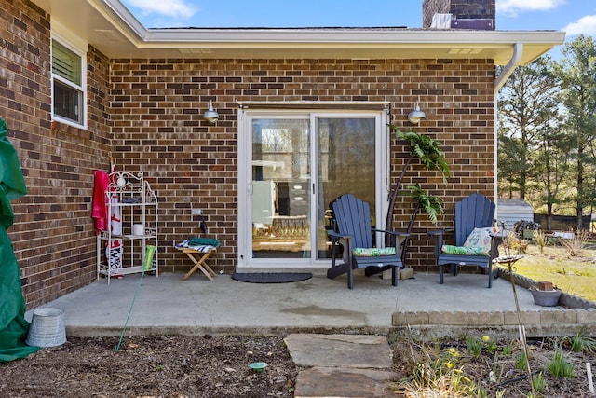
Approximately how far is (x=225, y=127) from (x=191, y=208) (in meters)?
1.04

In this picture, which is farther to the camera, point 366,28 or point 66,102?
point 366,28

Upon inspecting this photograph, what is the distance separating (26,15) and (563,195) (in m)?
14.7

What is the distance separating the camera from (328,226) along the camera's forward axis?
18.4 ft

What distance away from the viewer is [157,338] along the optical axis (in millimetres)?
3322

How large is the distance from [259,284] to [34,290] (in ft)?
6.67

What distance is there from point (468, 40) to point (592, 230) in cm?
1103

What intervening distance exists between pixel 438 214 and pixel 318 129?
1.71 metres

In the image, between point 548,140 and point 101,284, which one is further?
point 548,140

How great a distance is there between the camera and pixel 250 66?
217 inches

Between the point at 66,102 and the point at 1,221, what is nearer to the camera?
the point at 1,221

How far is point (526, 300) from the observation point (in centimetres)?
412

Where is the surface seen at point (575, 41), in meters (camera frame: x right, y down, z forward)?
(8.57, -4.87, 14.58)

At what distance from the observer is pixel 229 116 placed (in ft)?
18.2

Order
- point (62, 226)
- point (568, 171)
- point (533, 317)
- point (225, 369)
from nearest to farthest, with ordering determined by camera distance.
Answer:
point (225, 369), point (533, 317), point (62, 226), point (568, 171)

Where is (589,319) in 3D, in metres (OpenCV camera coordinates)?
(2.13, 0.88, 3.43)

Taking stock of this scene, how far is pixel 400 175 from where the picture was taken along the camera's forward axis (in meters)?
5.27

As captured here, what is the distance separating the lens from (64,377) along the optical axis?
2.68 m

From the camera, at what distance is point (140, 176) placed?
18.1 feet

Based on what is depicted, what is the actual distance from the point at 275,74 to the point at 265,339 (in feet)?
10.8

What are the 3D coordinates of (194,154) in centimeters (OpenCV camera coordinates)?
(-122, -53, 555)

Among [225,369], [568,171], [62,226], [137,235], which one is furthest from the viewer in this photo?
[568,171]

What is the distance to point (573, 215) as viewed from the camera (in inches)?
569
